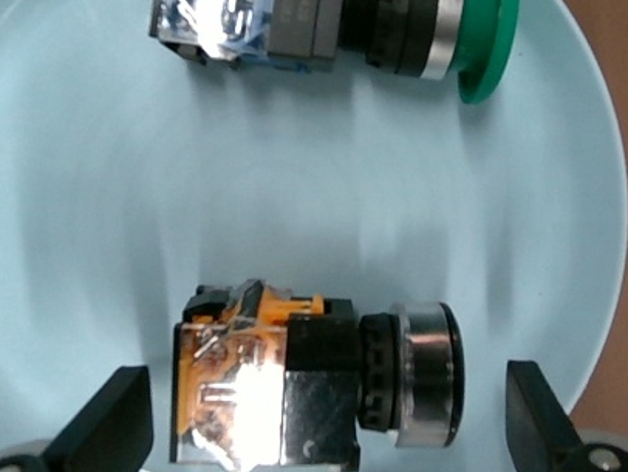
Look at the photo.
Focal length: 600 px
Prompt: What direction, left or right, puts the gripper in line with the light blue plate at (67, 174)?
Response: I'd say left.

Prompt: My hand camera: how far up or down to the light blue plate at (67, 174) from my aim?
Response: Nudge it 5.7 centimeters up.

